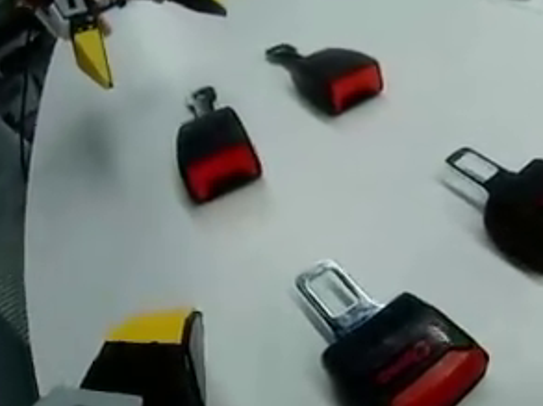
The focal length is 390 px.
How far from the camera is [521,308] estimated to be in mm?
146

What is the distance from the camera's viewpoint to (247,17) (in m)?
0.541

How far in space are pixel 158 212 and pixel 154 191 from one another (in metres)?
0.024

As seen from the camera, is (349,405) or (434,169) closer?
(349,405)

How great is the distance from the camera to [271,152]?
280 millimetres

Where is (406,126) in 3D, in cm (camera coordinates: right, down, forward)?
(9.4, -5.3, 25.9)

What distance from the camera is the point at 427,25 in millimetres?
377

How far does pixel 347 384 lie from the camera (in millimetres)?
131

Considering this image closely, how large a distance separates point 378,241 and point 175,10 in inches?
28.10

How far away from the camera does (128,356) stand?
0.082 m

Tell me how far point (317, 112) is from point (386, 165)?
0.088 meters

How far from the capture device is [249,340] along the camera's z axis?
0.182m

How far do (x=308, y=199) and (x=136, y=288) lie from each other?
0.120m

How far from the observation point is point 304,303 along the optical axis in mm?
188

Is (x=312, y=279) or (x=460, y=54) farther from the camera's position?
(x=460, y=54)

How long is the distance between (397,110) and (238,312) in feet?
0.609

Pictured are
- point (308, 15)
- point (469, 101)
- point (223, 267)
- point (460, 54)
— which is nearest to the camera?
point (223, 267)

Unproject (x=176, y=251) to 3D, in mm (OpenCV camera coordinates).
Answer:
(-60, 30, 239)

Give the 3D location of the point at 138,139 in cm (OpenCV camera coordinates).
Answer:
(-12.9, -5.4, 35.5)

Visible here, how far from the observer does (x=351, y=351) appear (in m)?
0.136

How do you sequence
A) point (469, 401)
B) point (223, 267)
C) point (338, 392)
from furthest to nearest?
point (223, 267) → point (338, 392) → point (469, 401)

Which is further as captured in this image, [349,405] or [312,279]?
[312,279]

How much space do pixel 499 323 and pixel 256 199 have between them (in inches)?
6.27
